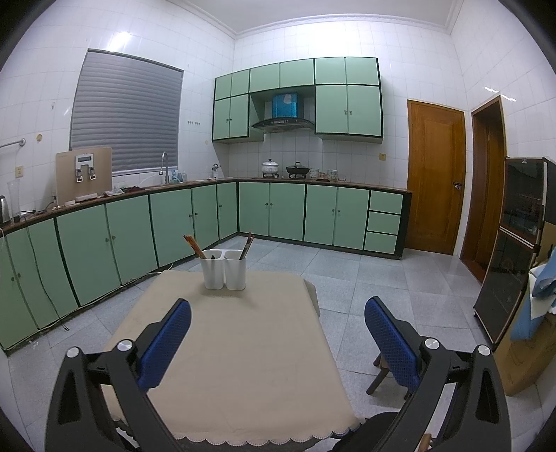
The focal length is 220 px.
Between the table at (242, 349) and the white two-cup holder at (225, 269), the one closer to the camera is the table.
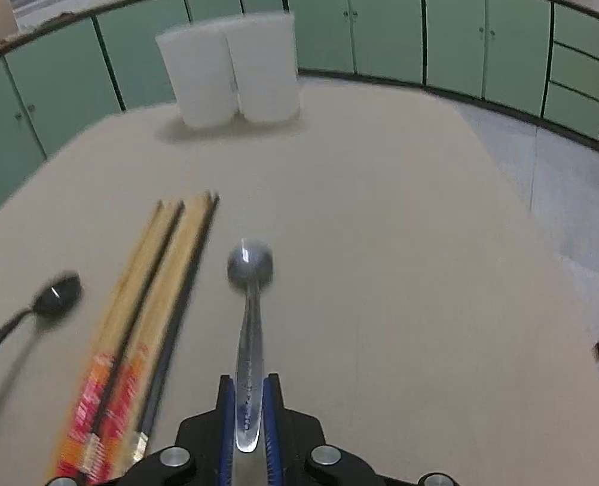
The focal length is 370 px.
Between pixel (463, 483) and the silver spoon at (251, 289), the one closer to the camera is pixel (463, 483).
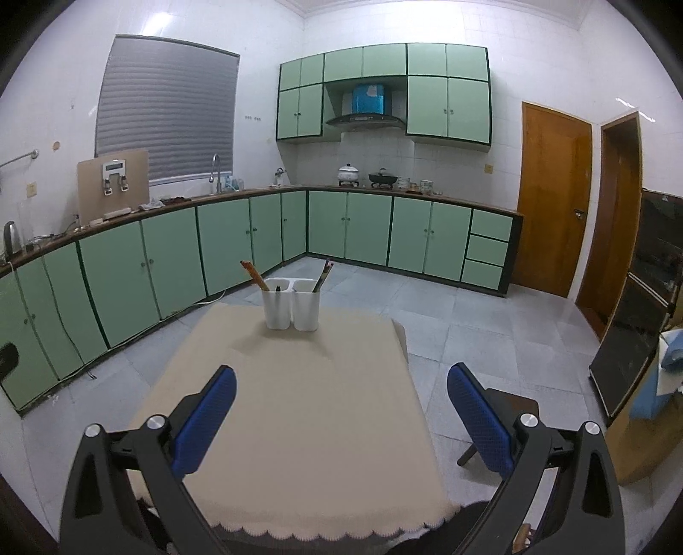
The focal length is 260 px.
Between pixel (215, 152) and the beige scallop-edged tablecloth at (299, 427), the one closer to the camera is the beige scallop-edged tablecloth at (299, 427).
